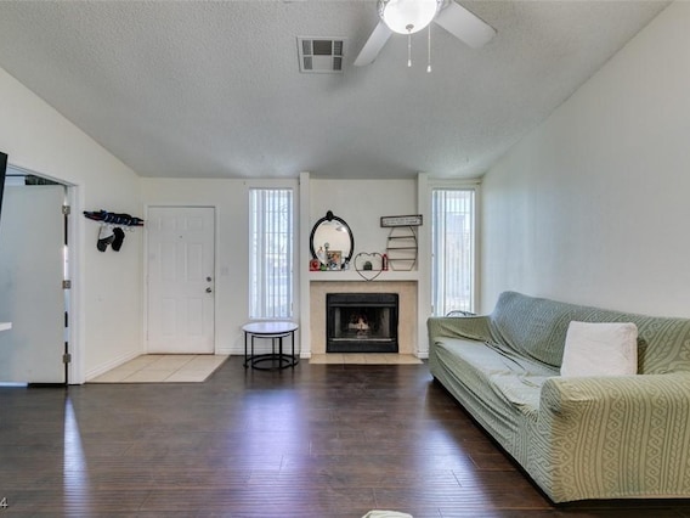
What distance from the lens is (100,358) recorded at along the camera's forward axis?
3385mm

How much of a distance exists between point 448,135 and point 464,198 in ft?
4.63

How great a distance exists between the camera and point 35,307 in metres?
3.04

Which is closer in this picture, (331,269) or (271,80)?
(271,80)

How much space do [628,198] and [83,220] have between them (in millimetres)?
4670

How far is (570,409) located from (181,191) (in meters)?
4.51

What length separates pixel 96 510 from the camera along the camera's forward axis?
5.04 ft

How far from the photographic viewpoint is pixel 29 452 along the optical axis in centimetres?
196

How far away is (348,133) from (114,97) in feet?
6.85

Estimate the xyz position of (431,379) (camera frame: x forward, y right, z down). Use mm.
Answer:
(3440, 897, 1267)

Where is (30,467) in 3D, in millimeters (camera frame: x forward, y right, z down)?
(1825, -1875, 1242)

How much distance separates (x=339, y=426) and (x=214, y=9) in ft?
9.56

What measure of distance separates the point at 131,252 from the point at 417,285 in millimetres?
3714

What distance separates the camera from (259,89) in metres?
2.61

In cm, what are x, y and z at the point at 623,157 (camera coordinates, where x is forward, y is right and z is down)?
(235, 192, -70)

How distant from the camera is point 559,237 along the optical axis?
9.82ft

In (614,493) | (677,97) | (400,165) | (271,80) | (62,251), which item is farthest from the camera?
(400,165)

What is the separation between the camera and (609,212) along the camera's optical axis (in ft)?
8.09

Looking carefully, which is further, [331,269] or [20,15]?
[331,269]

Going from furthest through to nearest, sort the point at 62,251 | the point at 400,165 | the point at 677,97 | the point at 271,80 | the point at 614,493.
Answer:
the point at 400,165
the point at 62,251
the point at 271,80
the point at 677,97
the point at 614,493

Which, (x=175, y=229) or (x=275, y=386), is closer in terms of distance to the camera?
(x=275, y=386)

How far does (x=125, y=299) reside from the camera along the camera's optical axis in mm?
3831

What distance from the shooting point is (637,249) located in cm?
225
